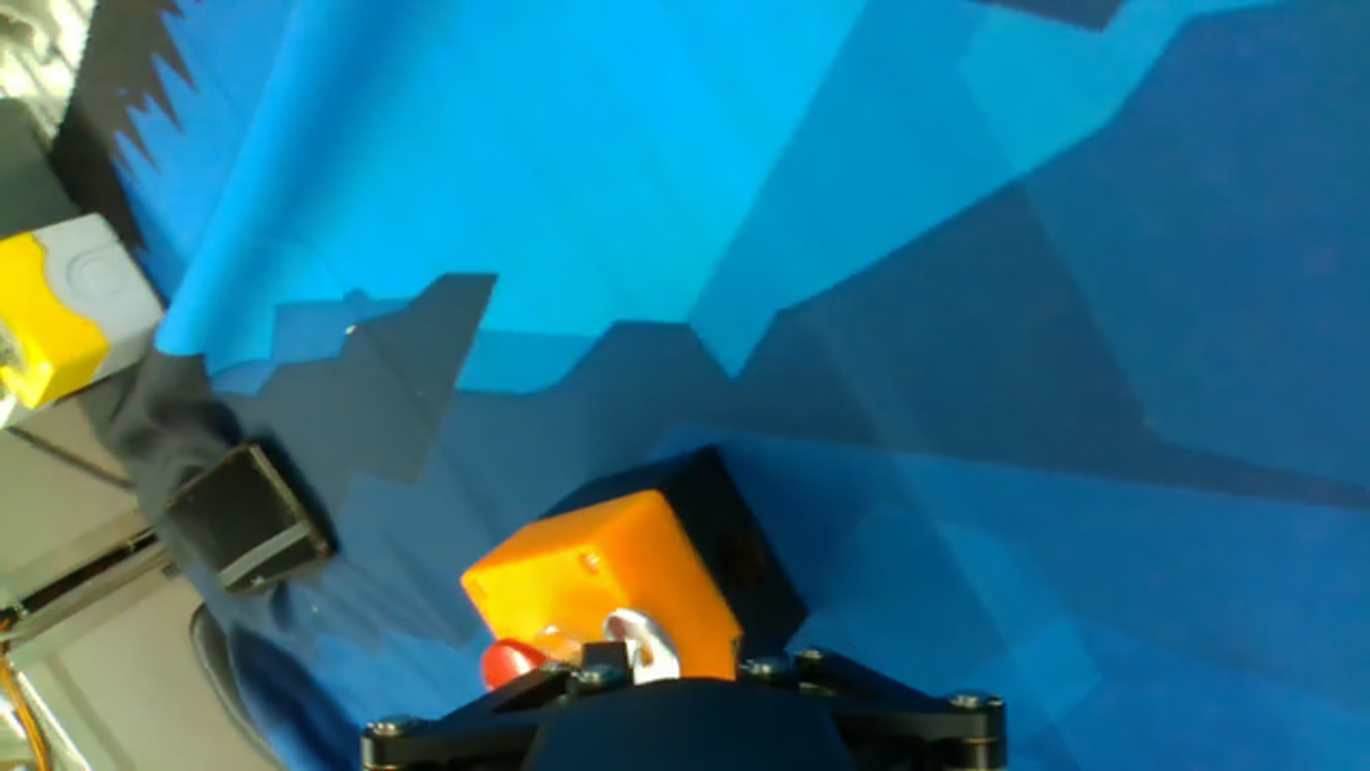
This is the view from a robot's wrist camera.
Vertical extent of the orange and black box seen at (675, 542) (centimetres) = 6.6
